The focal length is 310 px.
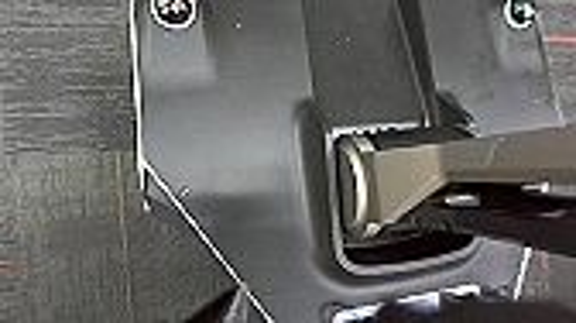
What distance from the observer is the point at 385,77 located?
478mm

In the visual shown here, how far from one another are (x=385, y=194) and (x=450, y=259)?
161mm

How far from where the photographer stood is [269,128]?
398 millimetres

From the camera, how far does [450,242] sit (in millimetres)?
429

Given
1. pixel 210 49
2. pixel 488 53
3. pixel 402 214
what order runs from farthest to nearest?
pixel 488 53 → pixel 210 49 → pixel 402 214

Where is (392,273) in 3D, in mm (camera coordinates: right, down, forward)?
(145, 137, 409)

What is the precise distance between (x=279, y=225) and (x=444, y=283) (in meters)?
0.248

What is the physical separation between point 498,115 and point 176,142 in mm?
481

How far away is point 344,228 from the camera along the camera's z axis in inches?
15.00

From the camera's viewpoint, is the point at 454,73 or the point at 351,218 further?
the point at 454,73

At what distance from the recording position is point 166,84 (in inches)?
14.92

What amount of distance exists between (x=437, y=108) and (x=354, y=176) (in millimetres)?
209

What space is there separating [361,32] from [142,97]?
0.344 metres

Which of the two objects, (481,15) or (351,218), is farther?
(481,15)

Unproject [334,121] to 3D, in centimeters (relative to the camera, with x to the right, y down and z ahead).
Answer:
(7.3, -6.9, 44.5)

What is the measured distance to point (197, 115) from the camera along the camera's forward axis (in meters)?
0.382

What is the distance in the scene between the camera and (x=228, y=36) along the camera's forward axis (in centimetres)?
40.3

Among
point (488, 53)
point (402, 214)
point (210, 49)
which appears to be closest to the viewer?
point (402, 214)

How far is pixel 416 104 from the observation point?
1.570 feet

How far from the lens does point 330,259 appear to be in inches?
15.03

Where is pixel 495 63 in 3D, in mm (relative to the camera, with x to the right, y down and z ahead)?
(339, -170, 489)

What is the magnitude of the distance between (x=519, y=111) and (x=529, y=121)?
2.4 centimetres

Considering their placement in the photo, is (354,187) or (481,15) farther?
(481,15)
